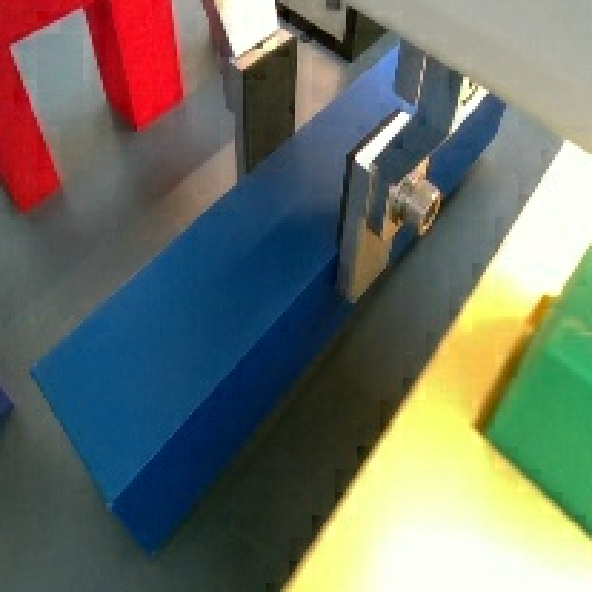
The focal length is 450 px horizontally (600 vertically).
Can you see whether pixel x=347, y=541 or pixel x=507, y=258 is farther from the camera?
That's pixel x=507, y=258.
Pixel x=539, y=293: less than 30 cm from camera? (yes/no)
Yes
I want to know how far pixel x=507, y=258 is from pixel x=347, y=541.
7.5 cm or so.
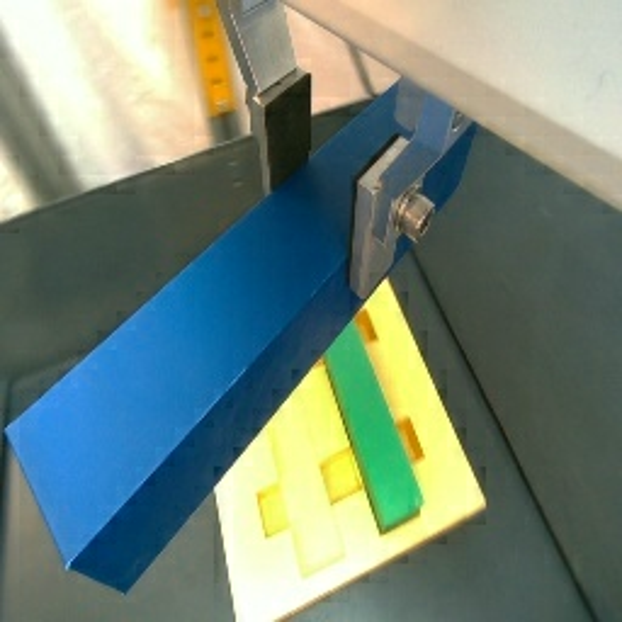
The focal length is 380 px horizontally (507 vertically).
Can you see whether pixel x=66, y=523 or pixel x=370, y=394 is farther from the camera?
That's pixel x=370, y=394.
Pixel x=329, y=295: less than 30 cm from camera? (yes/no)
Yes
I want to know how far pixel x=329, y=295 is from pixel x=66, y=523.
9.5 cm or so.
